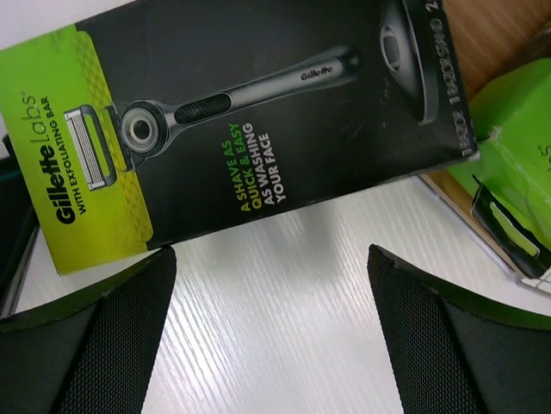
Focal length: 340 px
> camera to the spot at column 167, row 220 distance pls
Its depth is about 13.8 cm.
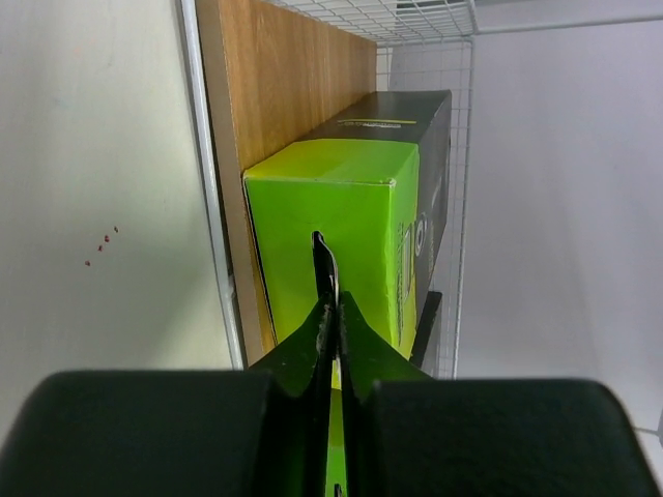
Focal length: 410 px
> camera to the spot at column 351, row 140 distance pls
Its depth is about 17.3 cm.
